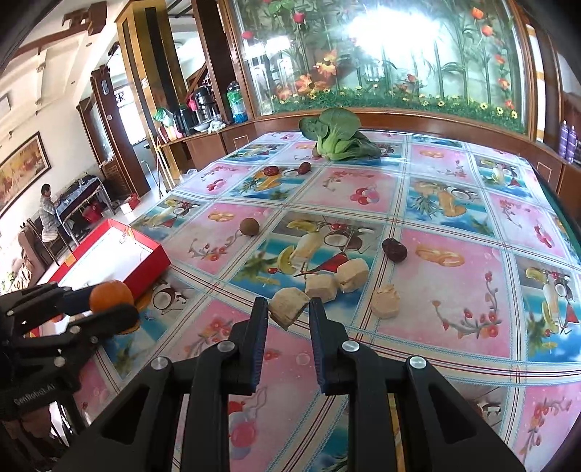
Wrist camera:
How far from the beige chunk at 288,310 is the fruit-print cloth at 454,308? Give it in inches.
The segment joining the fruit-print cloth at 454,308 and the beige chunk at 288,310 has a length of 5.4 in.

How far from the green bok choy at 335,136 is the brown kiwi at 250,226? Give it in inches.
The segment joining the brown kiwi at 250,226 and the green bok choy at 335,136 has a length of 9.6 in.

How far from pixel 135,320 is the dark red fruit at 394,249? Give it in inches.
The segment joining the dark red fruit at 394,249 and pixel 135,320 has a length of 8.3 in.

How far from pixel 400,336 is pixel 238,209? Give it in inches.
The segment joining pixel 238,209 and pixel 400,336 has a length of 10.4 in.

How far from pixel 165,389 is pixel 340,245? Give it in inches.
The segment joining pixel 340,245 and pixel 165,389 has a length of 7.8 in.

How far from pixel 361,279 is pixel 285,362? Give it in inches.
The segment joining pixel 285,362 and pixel 361,279 has a length of 3.4 in.

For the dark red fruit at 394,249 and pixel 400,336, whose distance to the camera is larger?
Given the dark red fruit at 394,249 and pixel 400,336, the farther one from the lens is the dark red fruit at 394,249.

